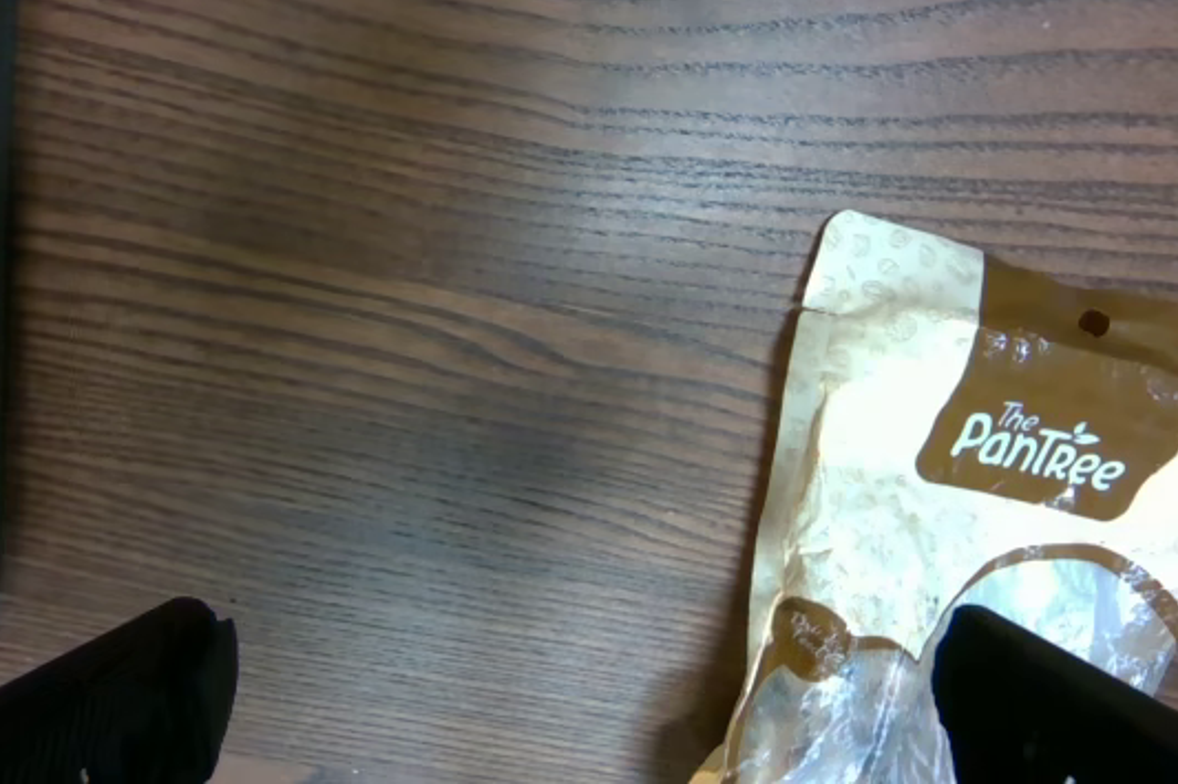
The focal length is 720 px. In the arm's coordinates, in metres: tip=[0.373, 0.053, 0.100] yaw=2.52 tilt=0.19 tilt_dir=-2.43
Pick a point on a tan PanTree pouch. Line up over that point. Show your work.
Tan PanTree pouch: pixel (1022, 449)
Where the gripper would land: (544, 406)
Gap right in the picture ≈ 0.130 m
Gap up in the picture ≈ -0.008 m
Picture right, in the arm's axes = (cos(yaw), sin(yaw)) = (cos(2.52), sin(2.52)) = (-0.813, 0.582)
Picture up, in the arm's axes = (-sin(yaw), cos(yaw)) = (-0.582, -0.813)
Move = gap right × picture right + gap up × picture up = 0.130 × (-0.813, 0.582) + (-0.008) × (-0.582, -0.813) = (-0.101, 0.082) m
New position = tip + move = (0.373, 0.053) + (-0.101, 0.082) = (0.272, 0.135) m
Length of the move = √((-0.101)² + 0.082²) = 0.130 m
Lined up before moving (within 0.02 m)? 0.130 ≥ 0.02, so no
